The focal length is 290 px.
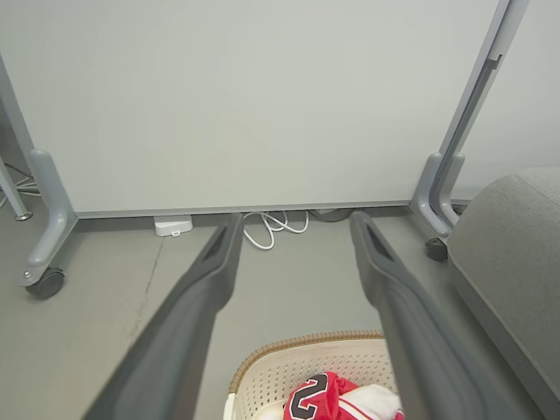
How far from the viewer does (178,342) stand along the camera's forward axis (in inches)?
2.54

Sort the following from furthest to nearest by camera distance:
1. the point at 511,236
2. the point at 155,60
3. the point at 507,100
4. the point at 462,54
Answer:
the point at 507,100, the point at 462,54, the point at 155,60, the point at 511,236

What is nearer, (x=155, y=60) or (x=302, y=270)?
(x=155, y=60)

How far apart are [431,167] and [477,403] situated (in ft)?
2.779

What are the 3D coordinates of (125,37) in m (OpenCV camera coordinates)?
(-0.277, -0.310, 0.513)

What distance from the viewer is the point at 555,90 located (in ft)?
2.190

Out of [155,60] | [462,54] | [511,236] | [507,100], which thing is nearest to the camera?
[511,236]

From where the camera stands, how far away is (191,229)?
808mm

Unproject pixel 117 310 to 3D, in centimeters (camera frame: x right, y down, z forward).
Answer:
(-32.9, 20.4, 60.4)

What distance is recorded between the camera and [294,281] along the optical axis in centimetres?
68.4

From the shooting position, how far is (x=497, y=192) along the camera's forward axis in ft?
1.651

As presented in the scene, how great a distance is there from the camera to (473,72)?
0.622 metres

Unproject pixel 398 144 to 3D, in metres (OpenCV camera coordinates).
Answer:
(0.311, -0.173, 0.718)

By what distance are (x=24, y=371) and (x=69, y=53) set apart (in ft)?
1.846

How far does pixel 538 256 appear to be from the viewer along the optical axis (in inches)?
15.94

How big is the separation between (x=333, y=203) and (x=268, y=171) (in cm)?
22.2

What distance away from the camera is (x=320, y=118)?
650 mm

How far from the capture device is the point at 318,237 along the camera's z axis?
2.653 feet

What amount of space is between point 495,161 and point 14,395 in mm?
1221

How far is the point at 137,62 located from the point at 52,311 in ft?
1.701

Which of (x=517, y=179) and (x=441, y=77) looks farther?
(x=441, y=77)

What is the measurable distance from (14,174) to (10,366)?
2.171ft

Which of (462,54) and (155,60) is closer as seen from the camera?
(155,60)
